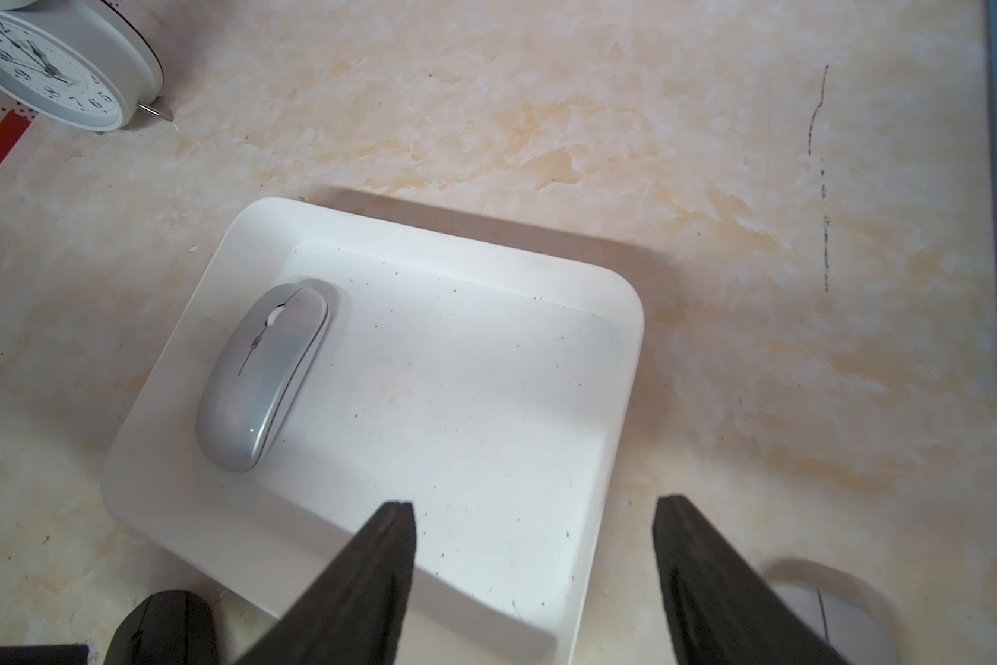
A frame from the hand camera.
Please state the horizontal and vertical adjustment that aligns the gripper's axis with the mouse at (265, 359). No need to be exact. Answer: Left by 16 cm; down by 5 cm.
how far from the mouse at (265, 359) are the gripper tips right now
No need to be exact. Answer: 22 cm.
